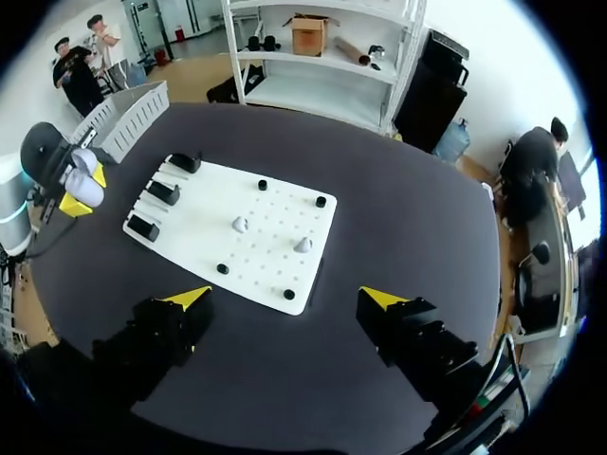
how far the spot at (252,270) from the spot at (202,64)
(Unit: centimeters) 335.6 centimeters.
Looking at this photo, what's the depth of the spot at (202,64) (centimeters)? 212.4 centimeters.
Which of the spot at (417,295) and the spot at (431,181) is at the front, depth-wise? The spot at (417,295).
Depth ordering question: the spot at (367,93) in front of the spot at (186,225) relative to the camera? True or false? False.
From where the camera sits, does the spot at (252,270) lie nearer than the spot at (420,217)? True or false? True.
